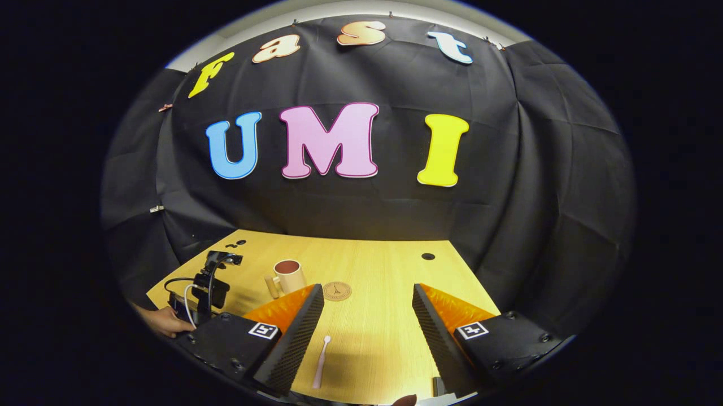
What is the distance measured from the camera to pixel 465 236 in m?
0.766

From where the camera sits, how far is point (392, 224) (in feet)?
2.484

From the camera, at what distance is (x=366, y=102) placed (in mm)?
541

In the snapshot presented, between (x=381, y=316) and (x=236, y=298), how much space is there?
405 millimetres

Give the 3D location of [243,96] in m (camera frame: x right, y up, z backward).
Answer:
(-0.493, 0.534, -0.487)

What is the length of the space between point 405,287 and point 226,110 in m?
1.030

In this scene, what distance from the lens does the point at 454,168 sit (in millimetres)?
632

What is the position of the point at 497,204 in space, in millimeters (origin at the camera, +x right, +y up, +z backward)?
(639, 22, -687)

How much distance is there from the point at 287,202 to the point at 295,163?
0.189 m

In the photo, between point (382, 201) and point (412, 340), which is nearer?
point (412, 340)

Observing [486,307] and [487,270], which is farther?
[487,270]

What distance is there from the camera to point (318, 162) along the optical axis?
0.645 meters

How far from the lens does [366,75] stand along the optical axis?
0.491 metres

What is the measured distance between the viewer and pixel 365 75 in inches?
19.28

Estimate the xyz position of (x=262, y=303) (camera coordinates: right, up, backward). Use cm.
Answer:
(-26.7, -28.8, -37.2)

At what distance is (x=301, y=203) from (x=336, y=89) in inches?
20.99

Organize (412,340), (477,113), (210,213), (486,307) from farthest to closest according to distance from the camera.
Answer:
1. (210,213)
2. (477,113)
3. (486,307)
4. (412,340)

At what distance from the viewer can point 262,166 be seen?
0.643 meters

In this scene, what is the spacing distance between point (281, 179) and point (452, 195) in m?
0.701

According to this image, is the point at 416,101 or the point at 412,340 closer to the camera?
the point at 412,340

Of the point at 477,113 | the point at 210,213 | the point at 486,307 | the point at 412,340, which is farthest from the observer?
the point at 210,213

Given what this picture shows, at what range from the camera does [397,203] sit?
2.340 ft

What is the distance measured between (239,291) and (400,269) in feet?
1.719
